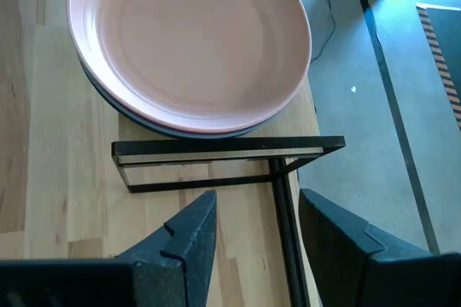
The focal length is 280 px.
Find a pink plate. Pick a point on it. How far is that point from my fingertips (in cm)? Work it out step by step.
Where the fingertips would meet: pixel (259, 201), depth ≈ 10.9 cm
Pink plate: pixel (198, 60), depth ≈ 24.6 cm
Forward = object depth − fingertip depth = 24.6 − 10.9 = 13.7 cm
Right of the fingertips ≈ -4.1 cm
Down from the fingertips ≈ -10.2 cm
Distance = √(forward² + right² + down²) = √(13.7² + (-4.1)² + (-10.2)²) = 17.6 cm
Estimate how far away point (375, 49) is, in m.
1.887
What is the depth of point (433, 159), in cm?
178.1
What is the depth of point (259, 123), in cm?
22.4
